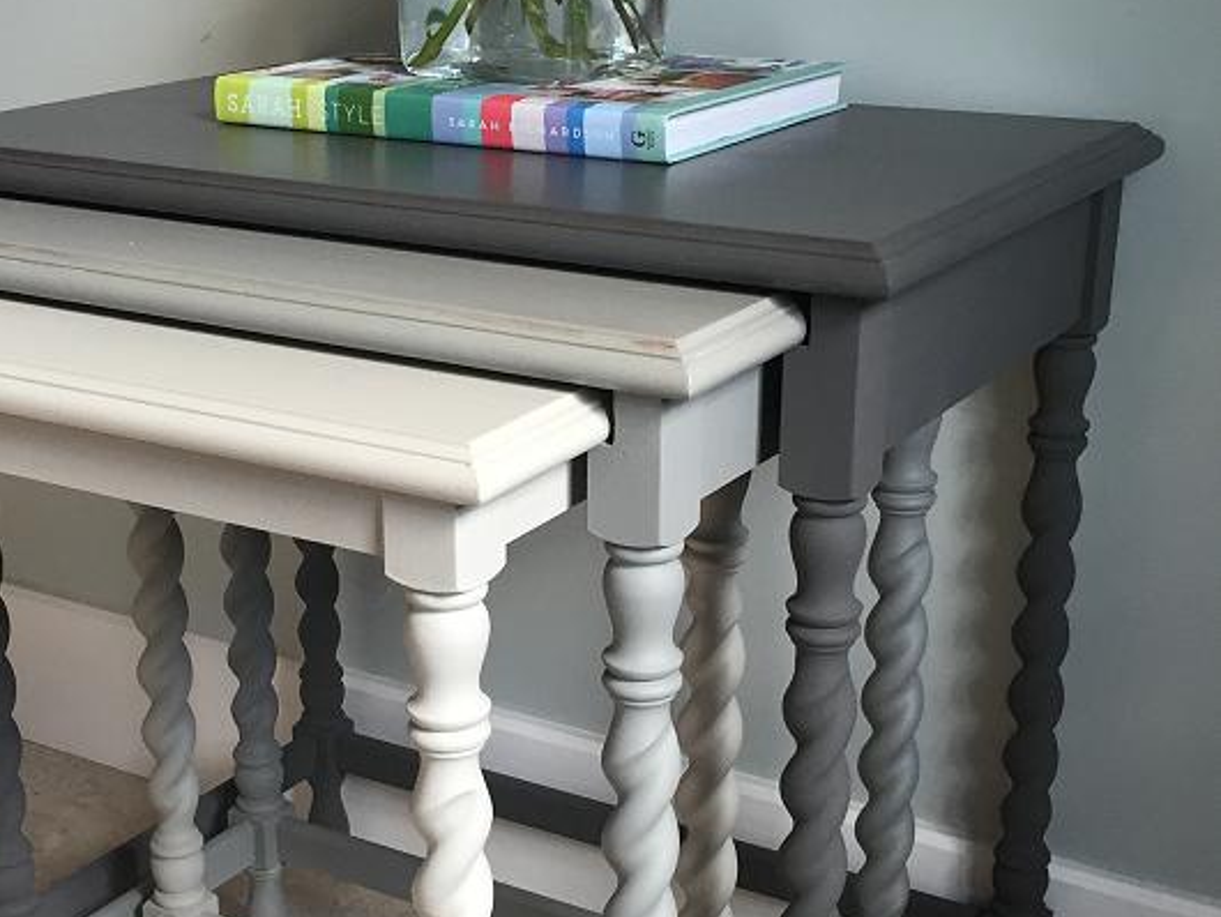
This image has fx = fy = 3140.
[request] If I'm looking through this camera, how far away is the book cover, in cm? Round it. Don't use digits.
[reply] One hundred forty-four centimetres
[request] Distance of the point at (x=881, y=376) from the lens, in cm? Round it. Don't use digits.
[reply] One hundred thirty centimetres
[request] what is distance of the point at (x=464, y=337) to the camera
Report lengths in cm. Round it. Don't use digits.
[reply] One hundred twenty-eight centimetres
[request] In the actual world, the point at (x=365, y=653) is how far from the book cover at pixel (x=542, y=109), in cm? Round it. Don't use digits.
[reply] Fifty-five centimetres
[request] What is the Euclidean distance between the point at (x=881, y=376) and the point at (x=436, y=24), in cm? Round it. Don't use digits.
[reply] Thirty-five centimetres
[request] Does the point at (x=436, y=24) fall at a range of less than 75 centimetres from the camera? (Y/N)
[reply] N
